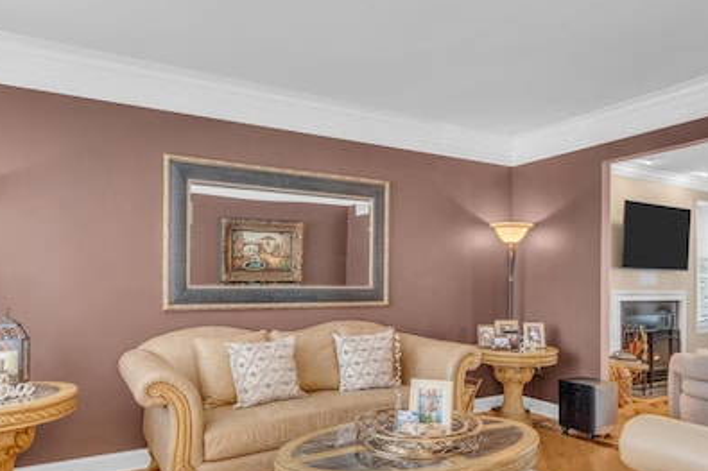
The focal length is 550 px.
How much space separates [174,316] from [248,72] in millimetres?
1759

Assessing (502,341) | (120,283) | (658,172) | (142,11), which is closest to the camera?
(142,11)

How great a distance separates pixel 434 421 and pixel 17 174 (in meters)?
2.87

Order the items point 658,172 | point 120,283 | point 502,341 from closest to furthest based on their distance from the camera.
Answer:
point 120,283 < point 502,341 < point 658,172

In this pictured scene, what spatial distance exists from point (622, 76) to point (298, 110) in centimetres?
236

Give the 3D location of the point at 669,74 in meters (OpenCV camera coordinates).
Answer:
(2.16, -1.09, 3.76)

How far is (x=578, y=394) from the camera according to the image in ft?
14.0

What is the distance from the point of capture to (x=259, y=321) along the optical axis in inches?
163

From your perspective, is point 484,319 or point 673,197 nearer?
point 484,319

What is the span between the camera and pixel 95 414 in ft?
11.5

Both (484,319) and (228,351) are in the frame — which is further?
(484,319)

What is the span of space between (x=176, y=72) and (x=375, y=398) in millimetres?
2593

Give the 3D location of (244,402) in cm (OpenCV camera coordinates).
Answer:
(-67, 103, 334)

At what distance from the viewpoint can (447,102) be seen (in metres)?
4.43

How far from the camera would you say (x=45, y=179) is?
3.52 metres

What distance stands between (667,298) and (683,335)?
0.63 meters

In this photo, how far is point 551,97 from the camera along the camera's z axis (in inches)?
168

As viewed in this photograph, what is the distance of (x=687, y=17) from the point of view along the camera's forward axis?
2979 mm

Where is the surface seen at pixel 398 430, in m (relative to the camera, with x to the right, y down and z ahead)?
(0.21, 0.92, 2.50)

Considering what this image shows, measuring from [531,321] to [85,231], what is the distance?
392cm

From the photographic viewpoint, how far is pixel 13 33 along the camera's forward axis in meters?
3.36

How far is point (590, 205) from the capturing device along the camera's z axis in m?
4.75

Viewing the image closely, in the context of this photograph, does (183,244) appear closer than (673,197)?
Yes
